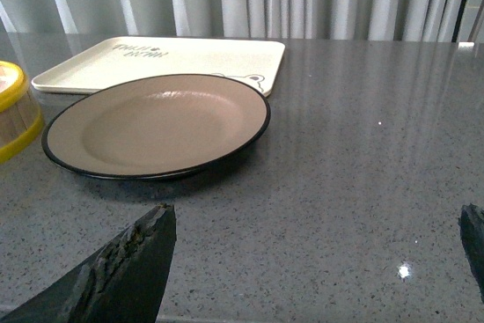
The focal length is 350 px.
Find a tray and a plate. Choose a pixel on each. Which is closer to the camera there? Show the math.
Tray: at (120, 60), depth ≈ 65.9 cm
Plate: at (165, 126), depth ≈ 40.8 cm
Compare the depths: 40.8 < 65.9
Answer: plate
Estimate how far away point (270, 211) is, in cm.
31.3
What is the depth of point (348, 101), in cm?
51.6
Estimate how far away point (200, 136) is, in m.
0.387
